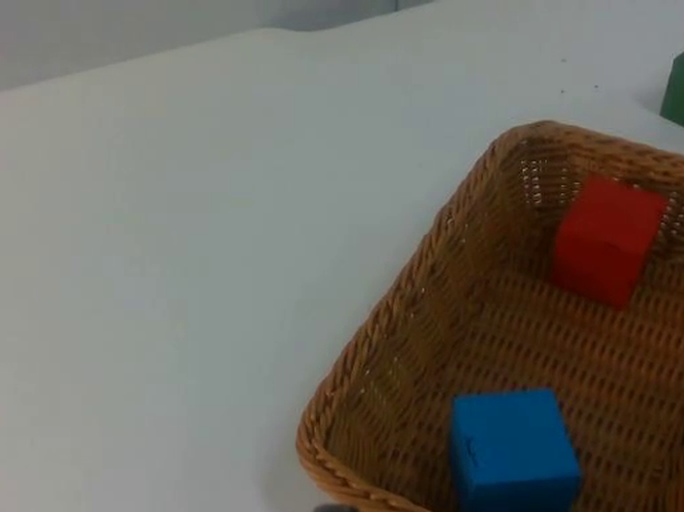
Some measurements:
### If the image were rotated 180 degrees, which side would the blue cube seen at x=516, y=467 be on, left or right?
left

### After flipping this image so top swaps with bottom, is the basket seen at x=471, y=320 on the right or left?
right

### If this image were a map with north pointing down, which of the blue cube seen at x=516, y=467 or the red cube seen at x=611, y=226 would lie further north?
the blue cube

